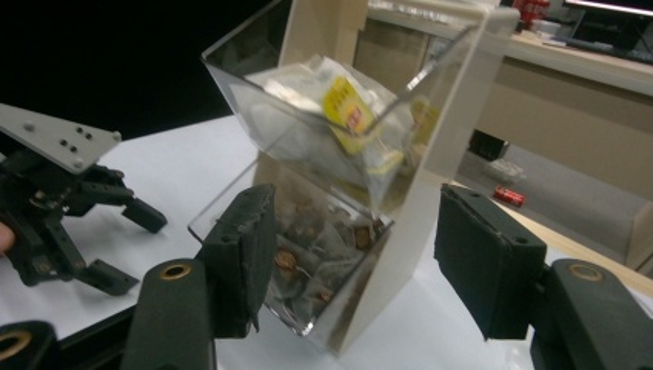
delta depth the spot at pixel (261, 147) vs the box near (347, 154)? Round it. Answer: around 9 centimeters
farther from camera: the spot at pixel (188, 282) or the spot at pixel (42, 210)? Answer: the spot at pixel (42, 210)
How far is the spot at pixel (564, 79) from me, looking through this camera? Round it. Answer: around 128 centimeters
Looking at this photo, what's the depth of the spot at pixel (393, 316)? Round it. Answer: around 31 centimeters
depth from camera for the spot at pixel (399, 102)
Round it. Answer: around 15 centimeters
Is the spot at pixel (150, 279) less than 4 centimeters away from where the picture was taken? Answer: no
